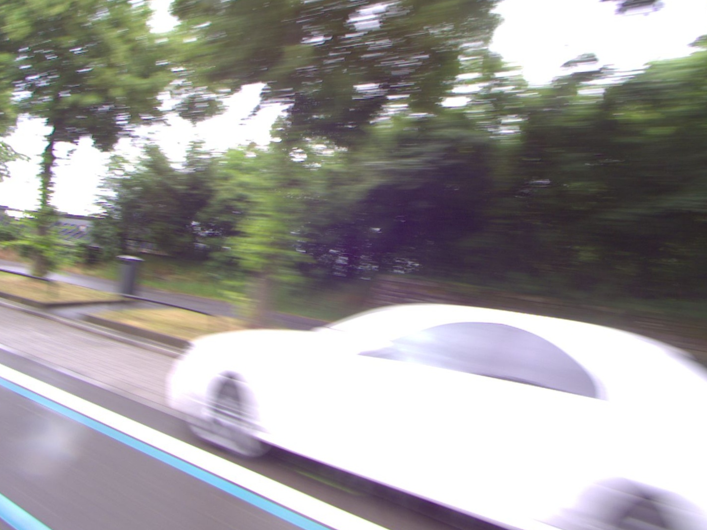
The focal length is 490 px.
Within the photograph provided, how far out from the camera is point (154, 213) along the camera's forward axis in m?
17.9

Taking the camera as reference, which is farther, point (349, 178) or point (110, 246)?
point (110, 246)

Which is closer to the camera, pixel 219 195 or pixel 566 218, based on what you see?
pixel 566 218

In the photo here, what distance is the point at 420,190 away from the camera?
48.2 feet

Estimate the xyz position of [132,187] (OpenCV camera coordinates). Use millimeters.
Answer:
(-9051, -3037, 19755)

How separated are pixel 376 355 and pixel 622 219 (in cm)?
826

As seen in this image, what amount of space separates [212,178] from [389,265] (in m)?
8.56

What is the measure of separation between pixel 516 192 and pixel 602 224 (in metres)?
2.84

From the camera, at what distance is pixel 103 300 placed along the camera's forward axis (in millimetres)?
11443

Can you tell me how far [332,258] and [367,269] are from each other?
210cm

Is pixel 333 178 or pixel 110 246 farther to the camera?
pixel 110 246

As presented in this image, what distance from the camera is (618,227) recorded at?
11.0m

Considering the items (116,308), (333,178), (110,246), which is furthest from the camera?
(110,246)

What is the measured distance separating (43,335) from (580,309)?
10709 millimetres

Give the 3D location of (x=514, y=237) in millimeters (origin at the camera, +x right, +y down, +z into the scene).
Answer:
(4721, -786, 14609)

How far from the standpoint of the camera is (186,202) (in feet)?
66.4

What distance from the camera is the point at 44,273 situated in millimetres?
12705

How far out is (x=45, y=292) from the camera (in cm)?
1144

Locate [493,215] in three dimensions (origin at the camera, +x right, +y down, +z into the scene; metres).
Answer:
(3.51, -1.20, 12.48)

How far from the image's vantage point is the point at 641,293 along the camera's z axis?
12918 mm

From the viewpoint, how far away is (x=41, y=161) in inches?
491

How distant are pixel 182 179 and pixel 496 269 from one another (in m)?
11.6

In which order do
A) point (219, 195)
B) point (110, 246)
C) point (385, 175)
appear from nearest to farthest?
point (385, 175) < point (219, 195) < point (110, 246)
